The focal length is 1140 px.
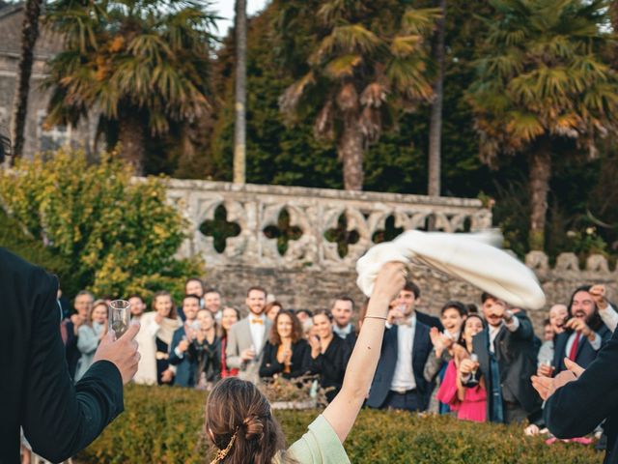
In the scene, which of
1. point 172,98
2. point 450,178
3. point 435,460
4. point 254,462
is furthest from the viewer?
point 450,178

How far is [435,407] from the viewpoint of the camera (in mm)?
9961

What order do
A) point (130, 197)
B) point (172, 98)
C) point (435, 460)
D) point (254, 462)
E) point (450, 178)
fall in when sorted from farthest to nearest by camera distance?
point (450, 178), point (172, 98), point (130, 197), point (435, 460), point (254, 462)

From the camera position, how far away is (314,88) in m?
25.5

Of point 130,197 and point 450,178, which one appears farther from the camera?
point 450,178

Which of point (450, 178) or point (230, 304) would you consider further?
point (450, 178)

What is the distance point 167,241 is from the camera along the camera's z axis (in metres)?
18.1

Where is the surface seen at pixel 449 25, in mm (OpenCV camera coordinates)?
(4094, -6007, 33219)

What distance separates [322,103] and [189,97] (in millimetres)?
3824

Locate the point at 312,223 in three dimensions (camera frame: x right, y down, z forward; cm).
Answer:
(7, -16, 2270)

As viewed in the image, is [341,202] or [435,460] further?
[341,202]

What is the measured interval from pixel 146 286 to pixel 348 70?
8.44m

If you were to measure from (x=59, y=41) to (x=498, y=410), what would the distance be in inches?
1203

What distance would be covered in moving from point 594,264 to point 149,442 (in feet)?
55.7

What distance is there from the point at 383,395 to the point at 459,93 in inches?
970

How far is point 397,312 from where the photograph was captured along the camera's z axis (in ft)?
32.1

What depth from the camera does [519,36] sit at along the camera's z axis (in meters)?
26.0

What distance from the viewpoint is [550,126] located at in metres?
25.5

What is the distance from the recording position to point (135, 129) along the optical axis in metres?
23.7

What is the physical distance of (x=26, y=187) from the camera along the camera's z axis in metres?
17.4

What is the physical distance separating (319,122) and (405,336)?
15.9m

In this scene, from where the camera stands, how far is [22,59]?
2141 centimetres

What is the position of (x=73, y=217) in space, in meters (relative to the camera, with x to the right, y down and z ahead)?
(-3.57, -0.23, 17.31)
